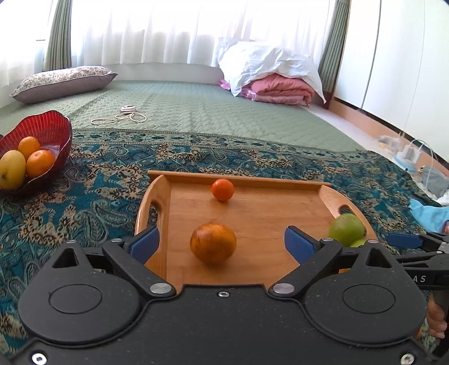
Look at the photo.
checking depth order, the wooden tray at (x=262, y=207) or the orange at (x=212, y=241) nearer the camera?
orange

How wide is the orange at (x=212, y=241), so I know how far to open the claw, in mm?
48

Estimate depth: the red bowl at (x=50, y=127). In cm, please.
34.7

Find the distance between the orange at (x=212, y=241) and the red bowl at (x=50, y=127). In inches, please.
17.5

